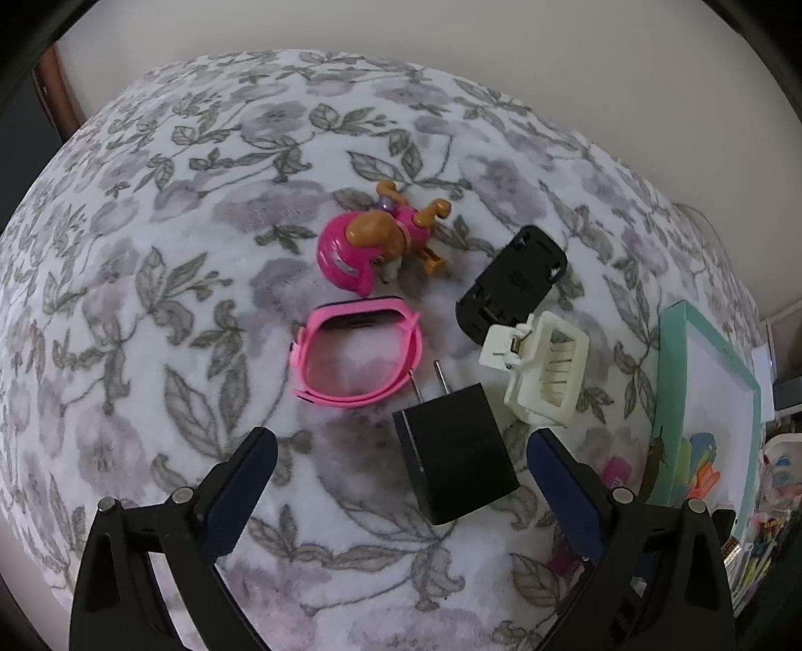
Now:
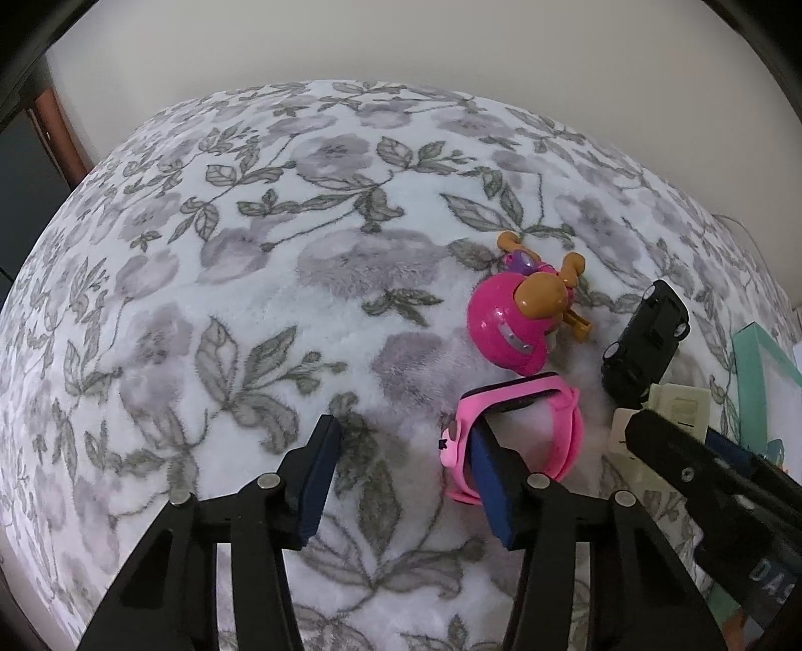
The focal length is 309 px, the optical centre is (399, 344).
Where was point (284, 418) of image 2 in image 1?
[185, 319]
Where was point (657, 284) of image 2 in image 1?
[526, 229]
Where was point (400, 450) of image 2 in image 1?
[257, 347]
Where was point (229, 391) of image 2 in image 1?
[153, 299]
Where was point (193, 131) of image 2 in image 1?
[172, 94]
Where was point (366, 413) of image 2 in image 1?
[238, 316]
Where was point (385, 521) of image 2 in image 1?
[236, 402]
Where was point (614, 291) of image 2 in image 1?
[500, 240]
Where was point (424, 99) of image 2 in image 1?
[375, 69]
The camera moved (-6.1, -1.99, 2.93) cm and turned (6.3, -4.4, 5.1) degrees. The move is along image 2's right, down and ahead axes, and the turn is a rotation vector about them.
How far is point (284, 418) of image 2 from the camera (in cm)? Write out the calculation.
In image 1: (185, 319)
Lens distortion: too large to triangulate
Depth by eye ≈ 12.4 cm
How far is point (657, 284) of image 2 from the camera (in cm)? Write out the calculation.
In image 1: (526, 229)
Lens distortion: too large to triangulate
Depth by eye ≈ 12.2 cm
